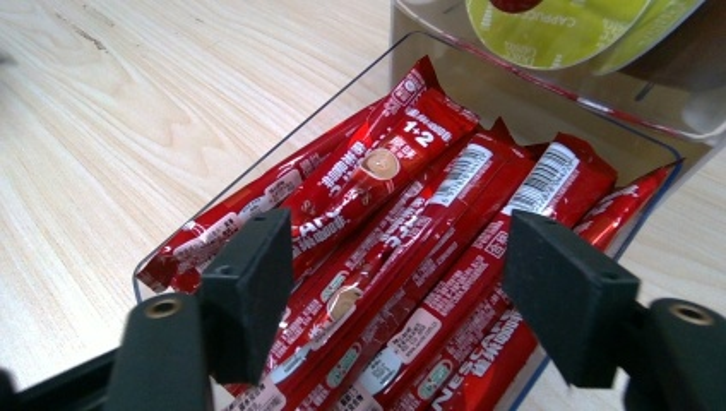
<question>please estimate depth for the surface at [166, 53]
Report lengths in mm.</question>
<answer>308</answer>
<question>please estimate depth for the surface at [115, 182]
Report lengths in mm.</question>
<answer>231</answer>
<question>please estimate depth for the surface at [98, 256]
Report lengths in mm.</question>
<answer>202</answer>
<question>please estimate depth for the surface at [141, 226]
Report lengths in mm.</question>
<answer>212</answer>
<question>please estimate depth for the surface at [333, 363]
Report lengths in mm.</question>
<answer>102</answer>
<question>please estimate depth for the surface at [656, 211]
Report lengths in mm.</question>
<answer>214</answer>
